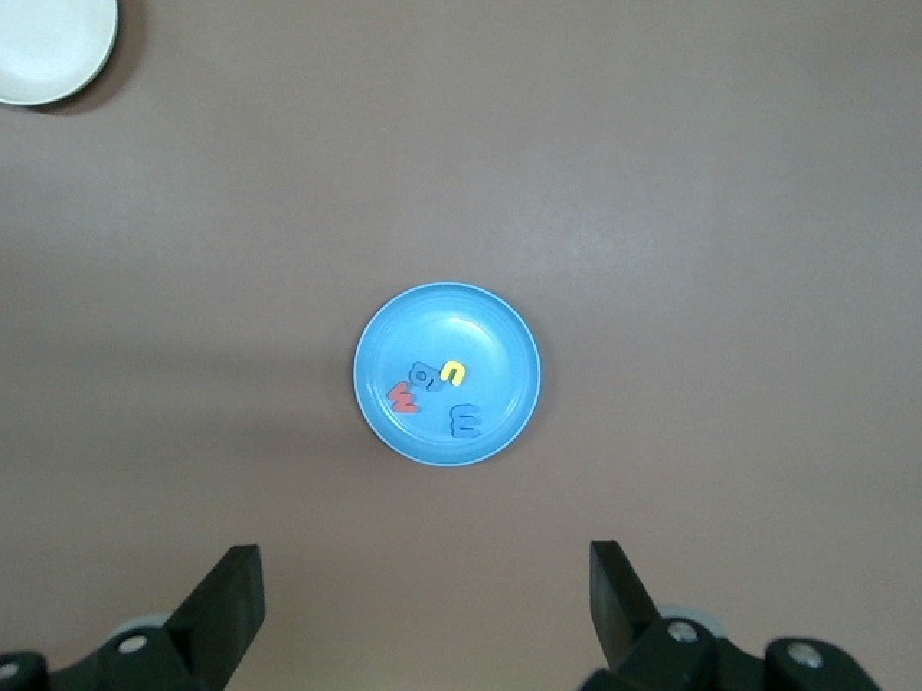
(1) How far must I push the gripper forward so the fingertips line up with the blue plate at column 448, row 375? Use inches. A rough figure will do. Tell me briefly.
Solution: 18 inches forward.
